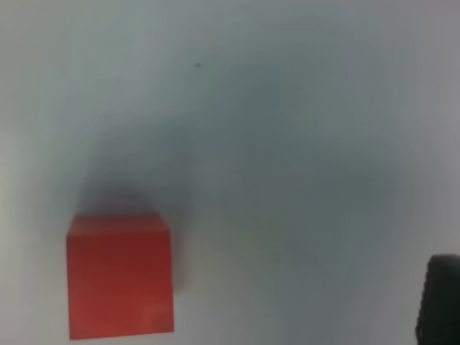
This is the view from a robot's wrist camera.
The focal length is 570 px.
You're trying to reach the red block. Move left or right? left
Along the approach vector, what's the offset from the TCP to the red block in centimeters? 7.9 cm
